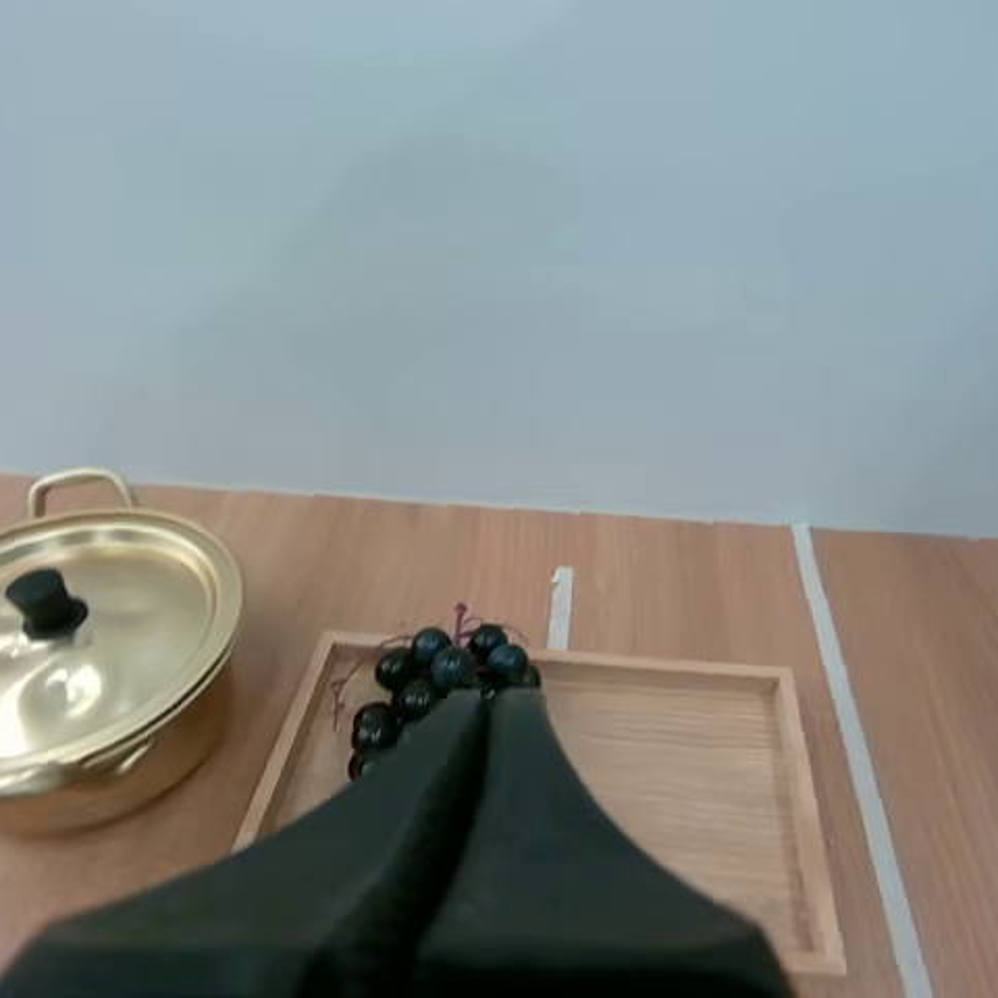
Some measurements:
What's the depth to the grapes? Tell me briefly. Roughly 0.38m from the viewpoint.
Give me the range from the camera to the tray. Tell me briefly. Estimated at 0.40m.
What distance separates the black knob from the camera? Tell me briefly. Its depth is about 0.36m.
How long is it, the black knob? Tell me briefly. Estimated 0.03m.
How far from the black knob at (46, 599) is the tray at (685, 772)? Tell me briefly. About 0.31m, straight-line.
